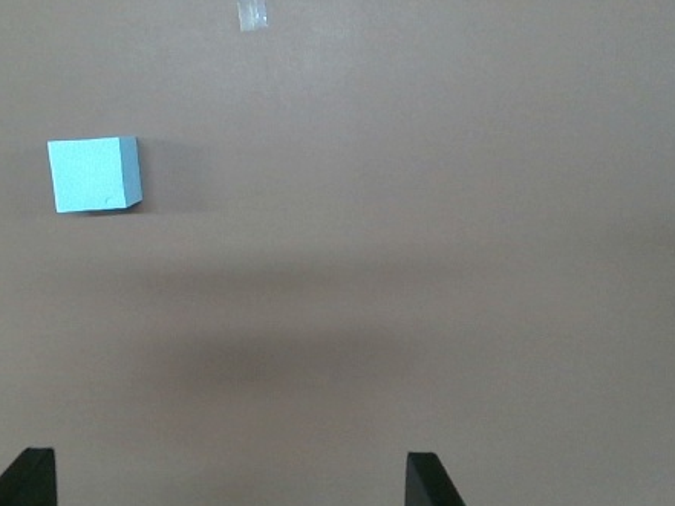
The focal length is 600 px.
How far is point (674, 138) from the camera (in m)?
0.533
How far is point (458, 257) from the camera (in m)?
0.560
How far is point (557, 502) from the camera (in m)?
0.610
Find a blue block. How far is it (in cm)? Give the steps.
Pixel: (94, 170)
Edges: (53, 177), (138, 171)
Size in the image = √((138 - 53)² + (177 - 171)²) = 85 px
Real size ≈ 7.3 cm
Distance from the camera = focal length · real size / size in the image = 600 · 7.3 / 85 = 51.5 cm
